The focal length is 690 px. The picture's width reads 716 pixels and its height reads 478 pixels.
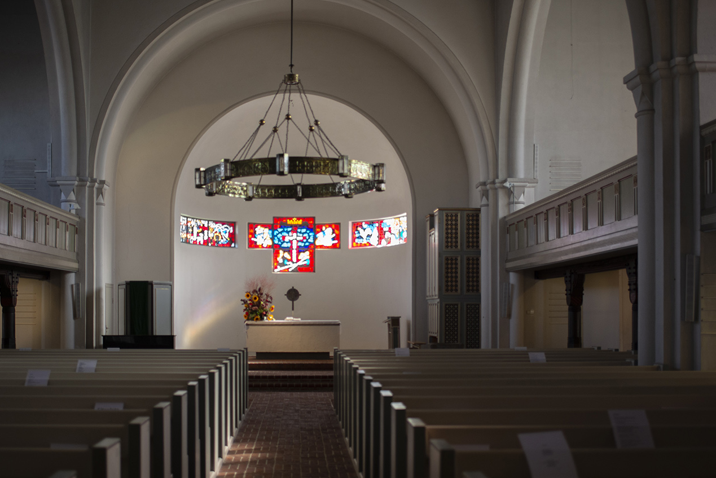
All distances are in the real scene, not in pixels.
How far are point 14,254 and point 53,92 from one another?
3.98m

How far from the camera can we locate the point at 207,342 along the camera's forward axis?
1812cm

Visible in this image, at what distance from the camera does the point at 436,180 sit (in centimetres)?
1585

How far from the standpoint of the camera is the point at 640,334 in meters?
7.65

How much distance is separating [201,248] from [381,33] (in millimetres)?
7365

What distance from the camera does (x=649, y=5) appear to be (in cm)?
754

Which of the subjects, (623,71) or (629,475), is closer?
(629,475)

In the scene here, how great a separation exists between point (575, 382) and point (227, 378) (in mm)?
3426

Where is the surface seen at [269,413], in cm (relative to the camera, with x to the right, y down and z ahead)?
(-119, 236, 926)

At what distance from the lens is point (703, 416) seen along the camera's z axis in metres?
3.66

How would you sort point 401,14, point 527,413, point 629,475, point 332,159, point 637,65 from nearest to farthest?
point 629,475, point 527,413, point 637,65, point 332,159, point 401,14

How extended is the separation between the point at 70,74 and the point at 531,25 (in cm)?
858

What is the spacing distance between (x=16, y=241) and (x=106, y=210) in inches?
157

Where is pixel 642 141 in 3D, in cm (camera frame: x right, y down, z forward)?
(305, -105, 762)

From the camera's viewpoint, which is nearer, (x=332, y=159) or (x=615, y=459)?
(x=615, y=459)

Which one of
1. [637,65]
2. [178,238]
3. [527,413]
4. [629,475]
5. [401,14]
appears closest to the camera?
[629,475]

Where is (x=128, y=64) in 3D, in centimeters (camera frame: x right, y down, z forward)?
(-449, -341, 1343)

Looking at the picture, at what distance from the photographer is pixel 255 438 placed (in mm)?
7414

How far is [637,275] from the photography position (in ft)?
29.8

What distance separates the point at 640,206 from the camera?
7.68m

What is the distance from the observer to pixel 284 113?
1765 centimetres

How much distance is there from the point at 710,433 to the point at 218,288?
16358 millimetres

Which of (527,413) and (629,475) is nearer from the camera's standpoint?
(629,475)
